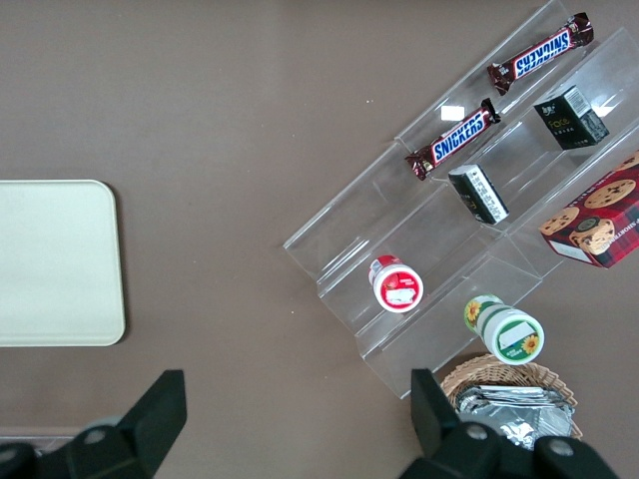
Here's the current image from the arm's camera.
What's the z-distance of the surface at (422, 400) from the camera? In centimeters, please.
About 12.1 cm.
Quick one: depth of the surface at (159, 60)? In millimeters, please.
Depth: 576 mm.
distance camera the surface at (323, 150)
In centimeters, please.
It's 59.2 cm away.
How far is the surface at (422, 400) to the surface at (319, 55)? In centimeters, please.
Best guess: 54.9 cm.
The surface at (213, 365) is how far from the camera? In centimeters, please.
Looks like 64.6 cm.
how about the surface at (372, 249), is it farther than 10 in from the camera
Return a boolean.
true
